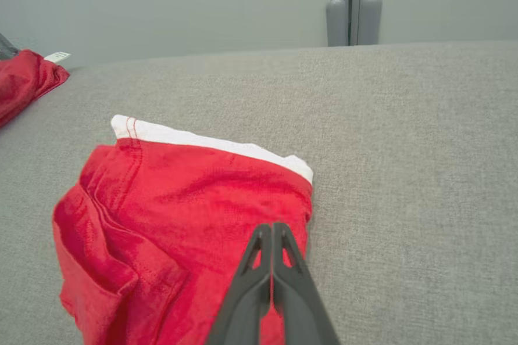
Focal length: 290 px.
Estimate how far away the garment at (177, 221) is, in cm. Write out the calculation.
Actual size ≈ 15.0 cm
Endpoints: (83, 339), (240, 144)
Size in the image = √((240 − 83)² + (339 − 144)²) = 250 px
Depth = focal length × actual size / size in the image = 290 × 15.0 / 250 = 17.4 cm
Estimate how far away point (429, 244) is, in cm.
18.9
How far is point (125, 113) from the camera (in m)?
0.329
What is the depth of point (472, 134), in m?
0.221
